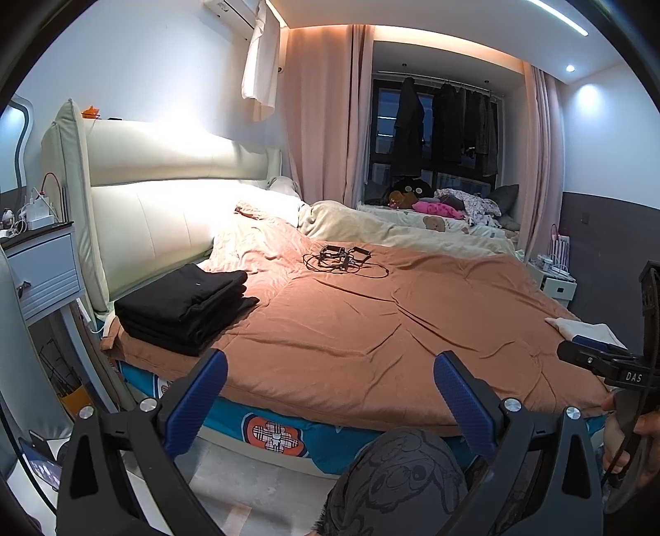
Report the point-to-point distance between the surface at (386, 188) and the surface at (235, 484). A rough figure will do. 258 cm.
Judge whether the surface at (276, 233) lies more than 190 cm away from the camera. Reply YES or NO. NO.
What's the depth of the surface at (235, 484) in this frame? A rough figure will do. 53 cm.
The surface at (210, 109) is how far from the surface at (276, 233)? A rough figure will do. 90 cm.
